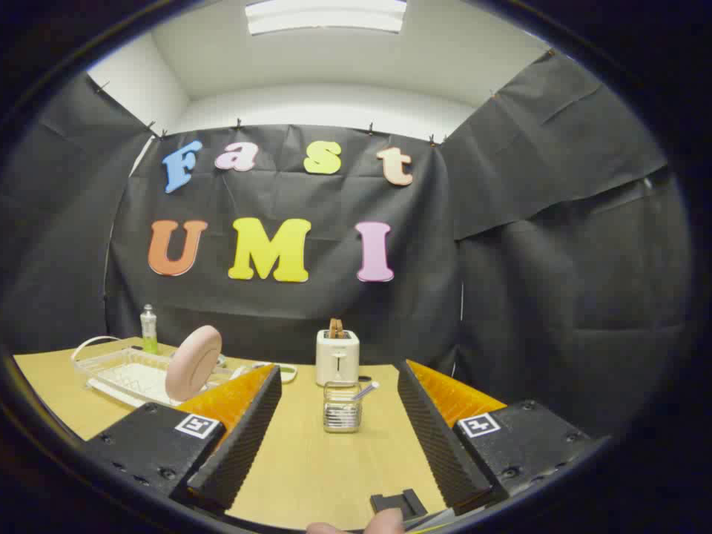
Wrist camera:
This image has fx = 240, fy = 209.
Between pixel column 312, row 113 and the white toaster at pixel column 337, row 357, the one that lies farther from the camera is pixel column 312, row 113.
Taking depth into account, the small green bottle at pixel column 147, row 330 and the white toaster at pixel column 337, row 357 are 65.4 cm apart.
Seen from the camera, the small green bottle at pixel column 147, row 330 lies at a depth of 54.3 cm.
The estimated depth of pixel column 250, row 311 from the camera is 89.0 cm.
